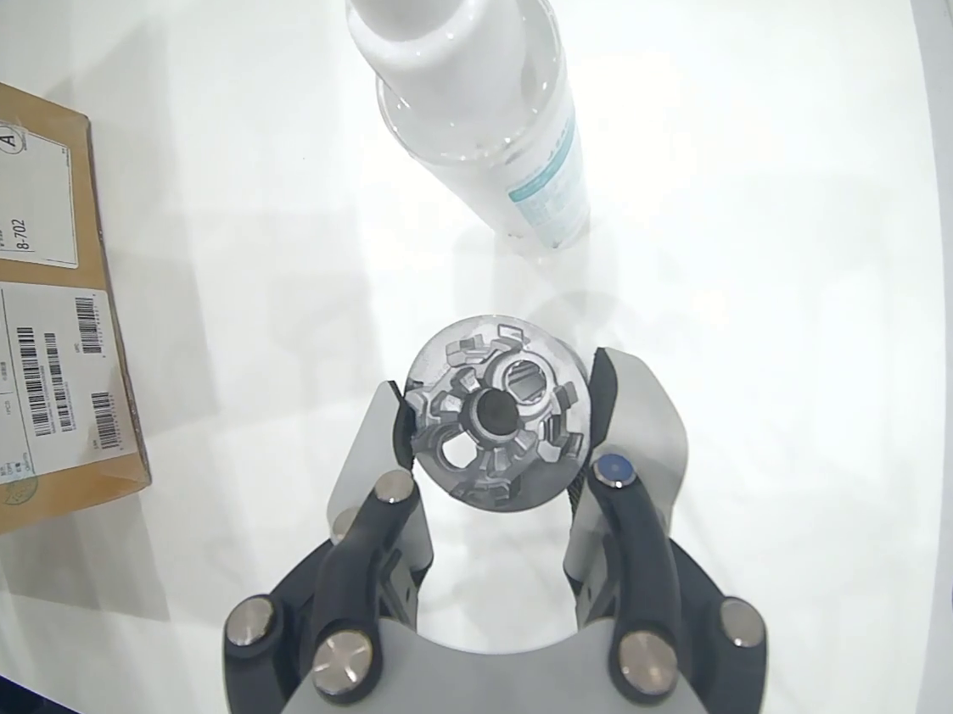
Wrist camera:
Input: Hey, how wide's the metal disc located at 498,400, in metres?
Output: 0.046
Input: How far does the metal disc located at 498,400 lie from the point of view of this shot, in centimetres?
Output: 11.3
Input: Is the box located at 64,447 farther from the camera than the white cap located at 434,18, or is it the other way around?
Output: box
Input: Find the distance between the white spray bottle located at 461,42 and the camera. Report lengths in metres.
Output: 0.058
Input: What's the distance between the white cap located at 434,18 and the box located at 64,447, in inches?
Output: 11.4
